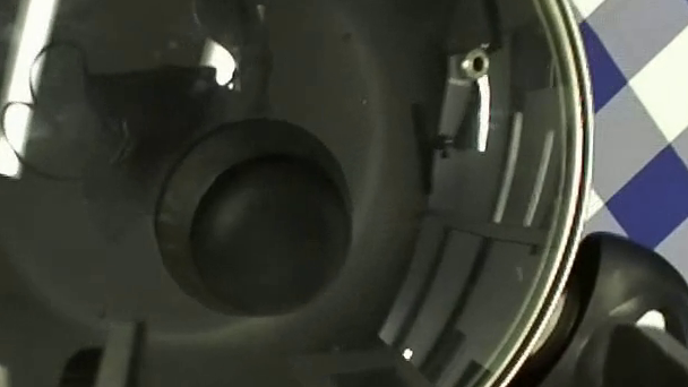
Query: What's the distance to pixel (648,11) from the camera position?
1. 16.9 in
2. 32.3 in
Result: 1. 16.9 in
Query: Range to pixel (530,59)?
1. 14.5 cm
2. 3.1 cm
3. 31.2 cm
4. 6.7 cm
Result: 3. 31.2 cm
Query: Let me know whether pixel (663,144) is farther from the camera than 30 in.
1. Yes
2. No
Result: 2. No
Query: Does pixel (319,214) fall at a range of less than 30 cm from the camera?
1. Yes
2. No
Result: 1. Yes
